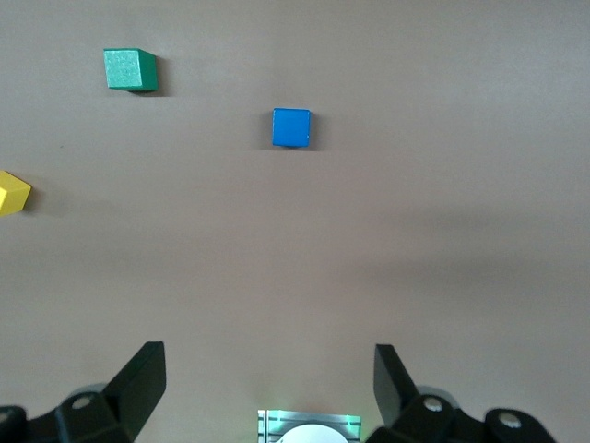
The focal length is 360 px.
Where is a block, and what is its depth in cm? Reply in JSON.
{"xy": [130, 66], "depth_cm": 47.3}
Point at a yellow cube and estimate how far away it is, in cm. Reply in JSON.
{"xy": [15, 191], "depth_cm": 53.3}
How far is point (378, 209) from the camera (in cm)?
55.6
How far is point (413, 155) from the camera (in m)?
0.532
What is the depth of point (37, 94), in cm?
52.9
